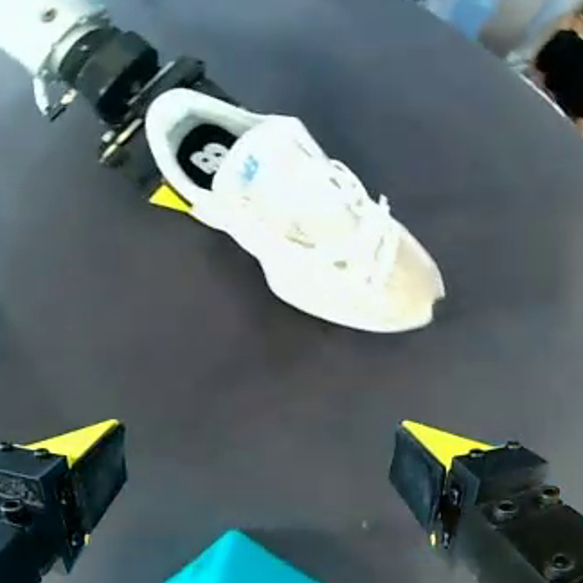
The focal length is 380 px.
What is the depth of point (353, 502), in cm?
32.9
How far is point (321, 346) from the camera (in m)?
0.348
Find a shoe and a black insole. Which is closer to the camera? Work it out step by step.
Shoe: pixel (254, 177), depth ≈ 26.4 cm
Black insole: pixel (206, 144), depth ≈ 33.3 cm
Comparison: 26.4 < 33.3
Closer: shoe
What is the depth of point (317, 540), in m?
0.326
